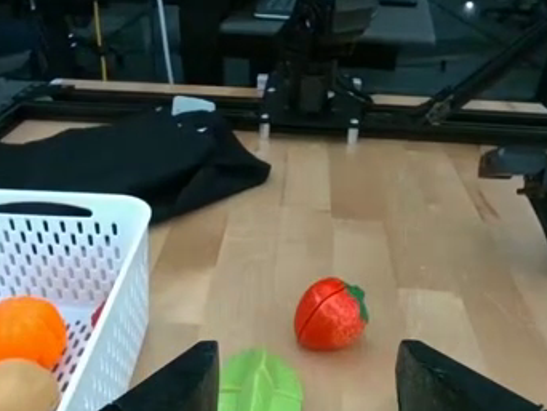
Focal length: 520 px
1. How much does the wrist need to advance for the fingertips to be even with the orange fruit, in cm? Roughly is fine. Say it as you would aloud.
Sixteen centimetres
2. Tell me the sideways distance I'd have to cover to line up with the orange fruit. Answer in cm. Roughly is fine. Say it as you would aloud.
Left: fifteen centimetres
